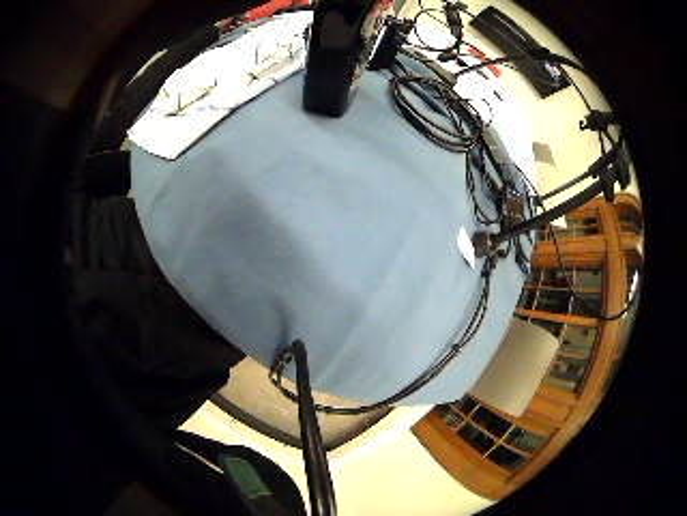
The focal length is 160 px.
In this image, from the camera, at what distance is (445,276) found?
0.530 ft

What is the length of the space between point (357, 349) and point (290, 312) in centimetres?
7.1

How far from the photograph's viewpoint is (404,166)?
160 mm

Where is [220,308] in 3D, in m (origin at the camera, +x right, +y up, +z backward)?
(-0.111, -0.052, -0.111)

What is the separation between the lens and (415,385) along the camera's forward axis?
147 mm

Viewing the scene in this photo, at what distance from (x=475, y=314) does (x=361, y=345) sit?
15.3 centimetres

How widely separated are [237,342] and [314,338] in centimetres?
7.1

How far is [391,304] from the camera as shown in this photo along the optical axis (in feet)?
0.481

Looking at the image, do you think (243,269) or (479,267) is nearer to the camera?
(243,269)

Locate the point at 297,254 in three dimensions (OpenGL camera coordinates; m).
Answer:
(-0.042, -0.005, -0.130)

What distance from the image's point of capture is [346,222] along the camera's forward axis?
0.142m

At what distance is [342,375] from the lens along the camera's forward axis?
132 mm

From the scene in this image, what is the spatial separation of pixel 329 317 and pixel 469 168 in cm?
25.3

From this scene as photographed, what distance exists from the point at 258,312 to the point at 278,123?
7.37 inches

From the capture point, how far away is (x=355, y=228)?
0.144 meters

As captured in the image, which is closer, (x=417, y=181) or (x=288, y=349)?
(x=288, y=349)

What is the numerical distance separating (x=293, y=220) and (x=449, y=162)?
0.675 ft

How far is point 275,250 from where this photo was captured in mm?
126

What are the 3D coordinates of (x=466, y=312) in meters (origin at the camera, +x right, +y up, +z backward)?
(0.150, -0.082, -0.167)

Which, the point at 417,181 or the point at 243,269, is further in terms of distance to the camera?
the point at 417,181

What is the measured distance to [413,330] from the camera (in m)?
0.150
